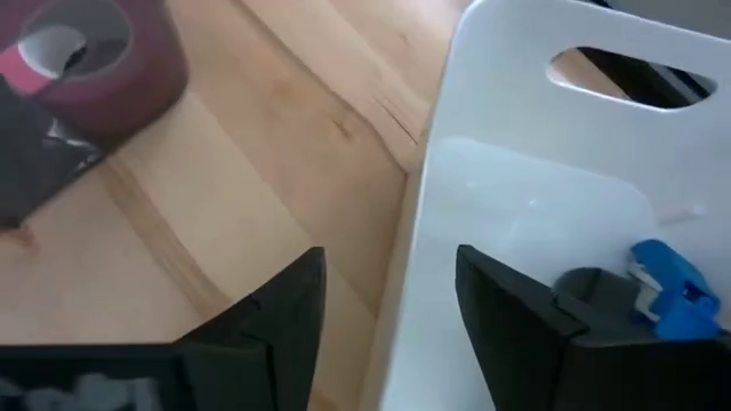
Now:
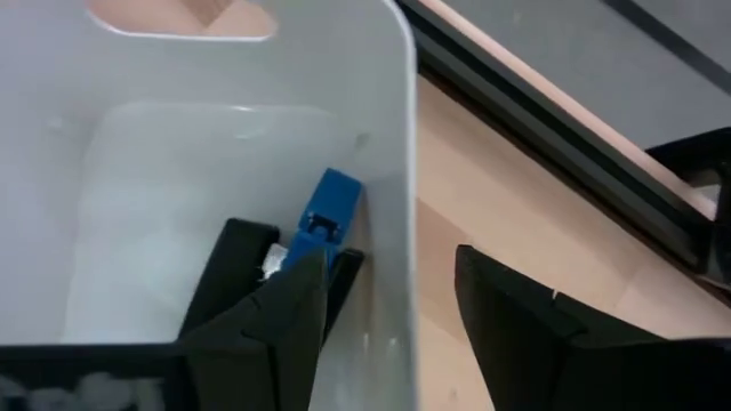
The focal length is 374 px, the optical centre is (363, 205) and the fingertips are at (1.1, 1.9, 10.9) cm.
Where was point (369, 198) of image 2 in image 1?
[705, 276]
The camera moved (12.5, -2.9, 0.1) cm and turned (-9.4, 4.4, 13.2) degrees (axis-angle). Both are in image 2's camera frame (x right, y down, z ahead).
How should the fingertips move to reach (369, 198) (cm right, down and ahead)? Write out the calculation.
In image 1: (705, 276)
Lens distortion: small
With the camera's turn undone = (705, 276) rotated by (9.4, -4.4, -13.2) degrees = (655, 141)
Disparity in x = 655 - 369 = 286 px
Pixels from centre = 655 - 363 = 292 px
Depth = (focal length · move right - pixels from centre · move ahead) / disparity = (374 · 12.5 - 292 · 0.1) / 286 = (4675 - 29.2) / 286 = 4645.8 / 286 = 16.2 cm
Right of the camera = (x - centre x) · depth / focal length = (369 - 363) · 16.2 / 374 = 0.3 cm
Down from the camera = (y - centre y) · depth / focal length = (198 - 205) · 16.2 / 374 = -0.3 cm
From the fingertips = (right, down, depth) - fingertips = (0.3, -0.3, 16.2) - (1.1, 1.9, 10.9) = (-0.8, -2.2, 5.3) cm
Between the fingers? no
